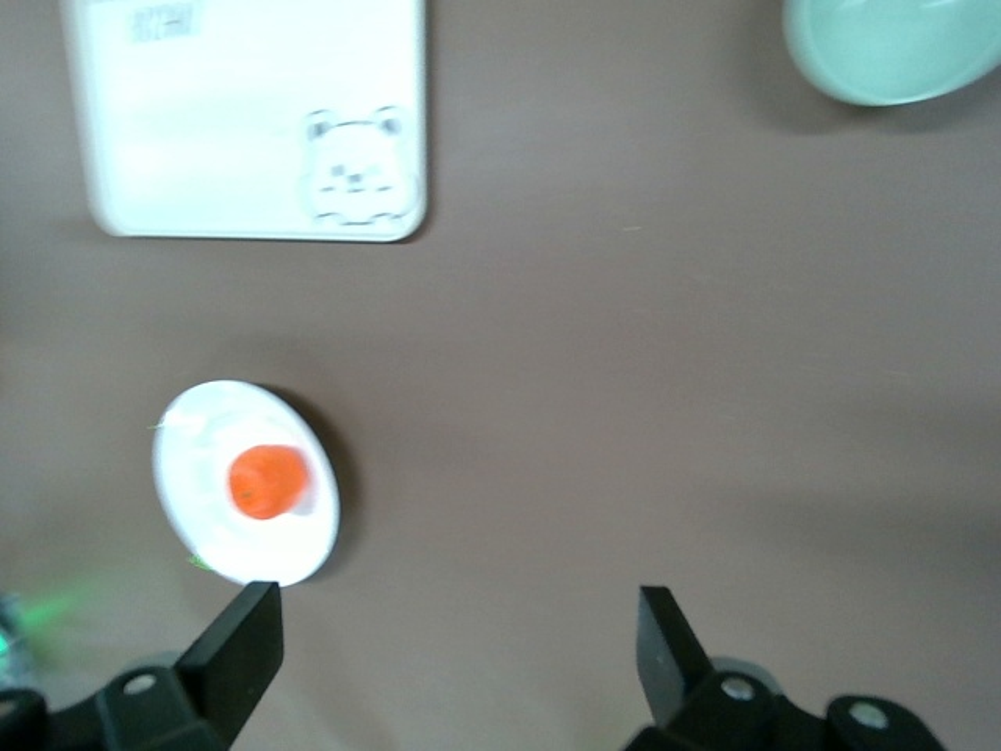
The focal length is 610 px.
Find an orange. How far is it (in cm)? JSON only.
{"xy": [269, 476], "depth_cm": 57.6}
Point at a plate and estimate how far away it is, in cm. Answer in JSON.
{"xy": [221, 418], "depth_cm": 62.9}
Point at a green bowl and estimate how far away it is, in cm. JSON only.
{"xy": [878, 53], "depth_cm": 38.6}
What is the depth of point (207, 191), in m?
0.593
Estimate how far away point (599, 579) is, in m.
0.542
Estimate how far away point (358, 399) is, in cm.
58.9
